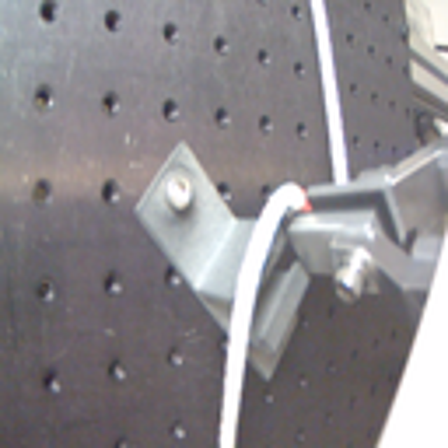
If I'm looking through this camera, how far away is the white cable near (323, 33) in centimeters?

Roughly 19.1 centimetres from the viewpoint.

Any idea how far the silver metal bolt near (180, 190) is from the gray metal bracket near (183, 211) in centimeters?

Approximately 0.7 centimetres.

